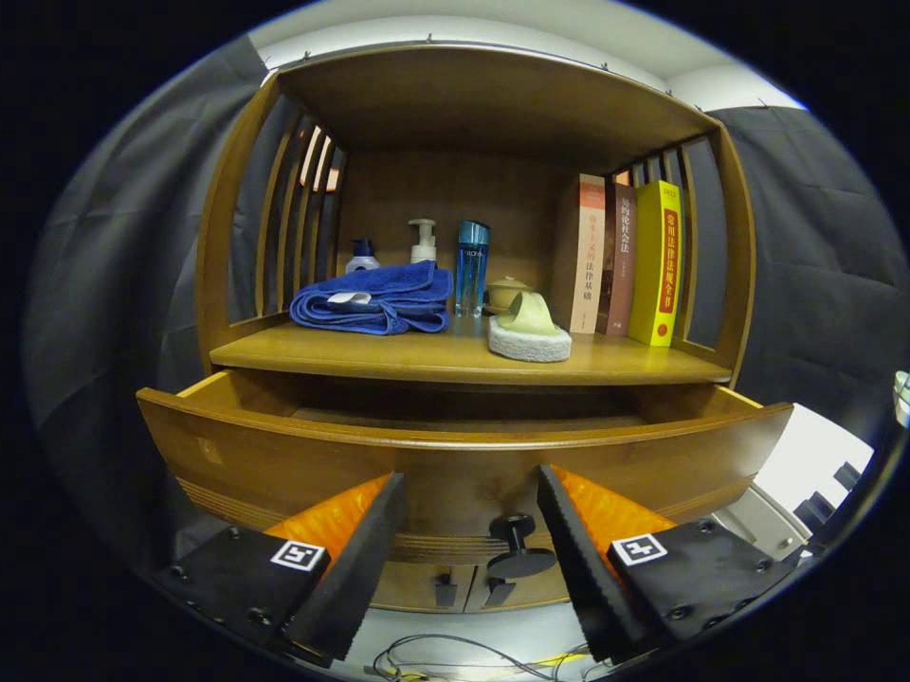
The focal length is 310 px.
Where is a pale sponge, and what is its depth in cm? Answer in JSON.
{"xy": [529, 339], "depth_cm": 27.9}
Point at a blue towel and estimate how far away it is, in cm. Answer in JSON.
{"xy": [407, 287], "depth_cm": 37.8}
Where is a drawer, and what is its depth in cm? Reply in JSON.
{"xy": [272, 439], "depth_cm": 14.5}
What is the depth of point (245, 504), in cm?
15.7
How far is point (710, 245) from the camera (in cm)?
77.8
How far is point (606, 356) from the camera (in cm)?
32.4
